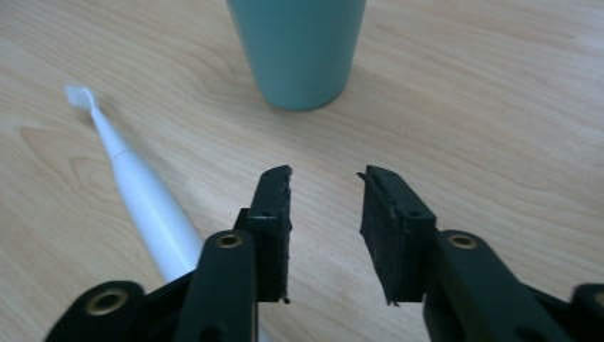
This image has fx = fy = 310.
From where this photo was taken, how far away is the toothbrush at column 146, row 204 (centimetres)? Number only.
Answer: 16.8
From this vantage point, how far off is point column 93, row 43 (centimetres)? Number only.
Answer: 27.0
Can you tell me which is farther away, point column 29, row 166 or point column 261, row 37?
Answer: point column 29, row 166
